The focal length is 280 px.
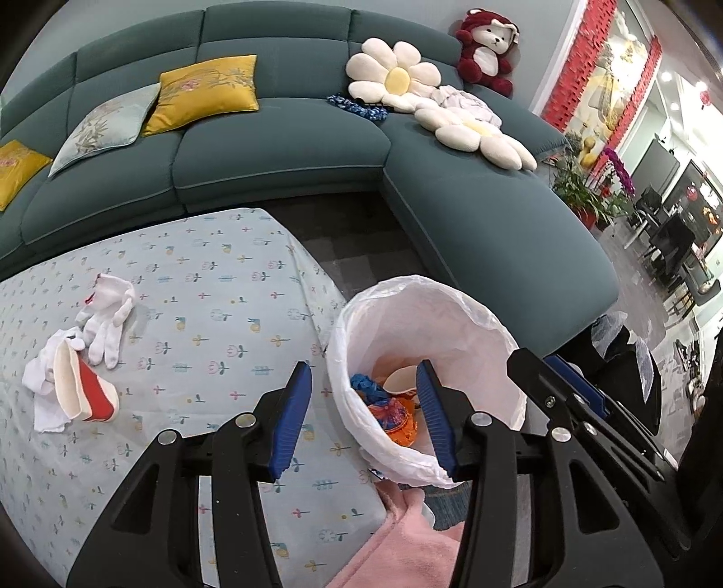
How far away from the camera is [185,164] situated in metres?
0.604

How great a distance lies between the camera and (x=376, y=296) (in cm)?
32.8

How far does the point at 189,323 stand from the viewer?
286mm

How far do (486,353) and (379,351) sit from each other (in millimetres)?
174

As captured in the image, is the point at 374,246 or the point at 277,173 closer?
the point at 277,173

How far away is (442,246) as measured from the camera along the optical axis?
25.62 inches

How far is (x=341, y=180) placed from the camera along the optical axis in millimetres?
858

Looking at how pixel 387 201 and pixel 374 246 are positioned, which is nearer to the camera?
pixel 387 201

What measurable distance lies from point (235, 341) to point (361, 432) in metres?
0.170

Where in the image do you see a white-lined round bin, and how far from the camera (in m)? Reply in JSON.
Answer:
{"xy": [434, 317], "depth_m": 0.406}

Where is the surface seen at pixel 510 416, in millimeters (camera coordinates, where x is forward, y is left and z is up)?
(280, -180, -148)

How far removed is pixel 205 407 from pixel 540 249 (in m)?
0.739

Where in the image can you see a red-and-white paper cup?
[88, 385]

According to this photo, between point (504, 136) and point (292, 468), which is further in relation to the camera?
point (504, 136)

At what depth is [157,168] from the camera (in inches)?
22.59

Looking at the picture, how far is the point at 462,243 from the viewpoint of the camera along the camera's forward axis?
606 millimetres

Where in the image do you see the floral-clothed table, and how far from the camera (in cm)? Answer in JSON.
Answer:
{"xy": [204, 281], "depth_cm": 32.4}

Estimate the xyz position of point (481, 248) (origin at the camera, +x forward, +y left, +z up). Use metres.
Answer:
(0.578, -0.265, 0.102)

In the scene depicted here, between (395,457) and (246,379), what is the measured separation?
0.557 feet

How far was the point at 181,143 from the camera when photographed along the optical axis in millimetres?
629
